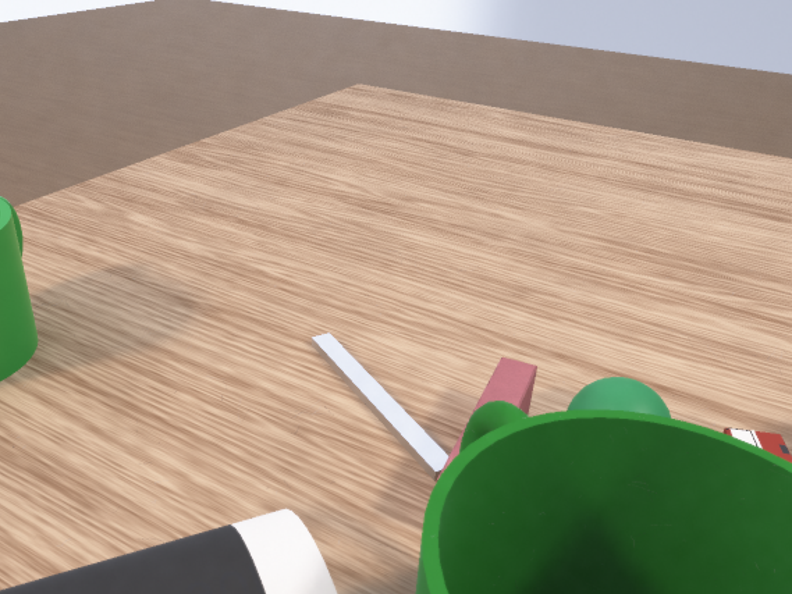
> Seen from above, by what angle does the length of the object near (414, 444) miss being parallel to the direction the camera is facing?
33°
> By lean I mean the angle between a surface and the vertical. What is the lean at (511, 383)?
90°
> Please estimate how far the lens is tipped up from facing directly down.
61°
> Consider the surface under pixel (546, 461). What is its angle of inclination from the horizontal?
90°
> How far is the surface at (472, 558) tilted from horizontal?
90°
